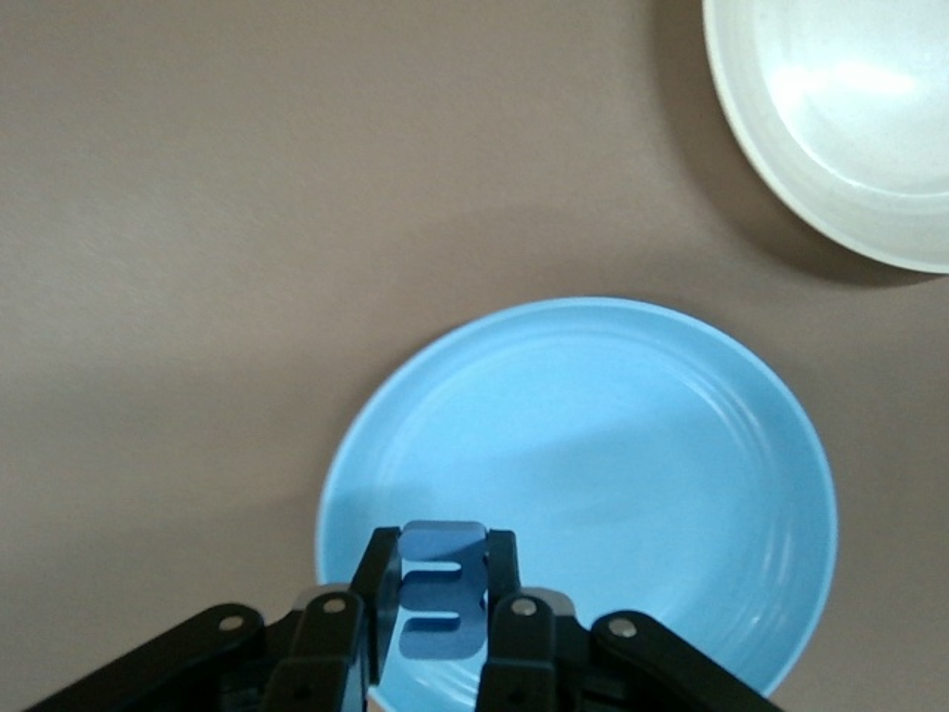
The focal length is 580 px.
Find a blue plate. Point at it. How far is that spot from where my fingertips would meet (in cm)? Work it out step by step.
Where the fingertips would meet: at (443, 579), depth: about 16.4 cm
Blue plate: at (654, 467), depth: about 23.4 cm
Ahead = object depth - fingertip depth = 23.4 - 16.4 = 7.0 cm
Right of the fingertips: about 8.2 cm
Down from the fingertips: about -1.9 cm
Straight-line distance = sqrt(ahead^2 + right^2 + down^2) = sqrt(7.0^2 + 8.2^2 + (-1.9)^2) = 10.9 cm
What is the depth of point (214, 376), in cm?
22.8
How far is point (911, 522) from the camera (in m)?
0.246
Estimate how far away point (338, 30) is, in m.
0.207
